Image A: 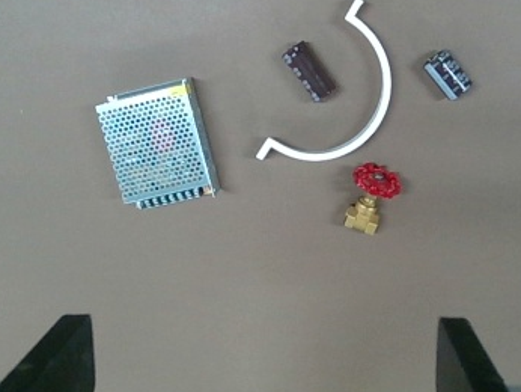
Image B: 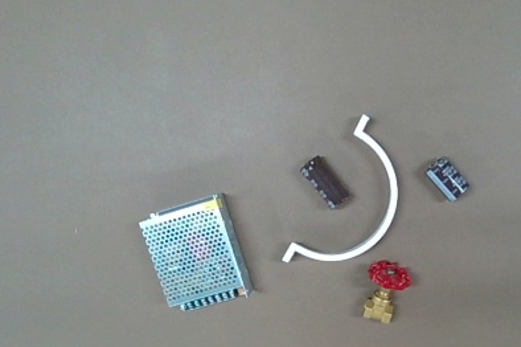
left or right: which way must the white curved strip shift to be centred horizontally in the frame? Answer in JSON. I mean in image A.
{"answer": "left"}
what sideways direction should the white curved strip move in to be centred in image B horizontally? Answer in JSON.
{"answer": "left"}
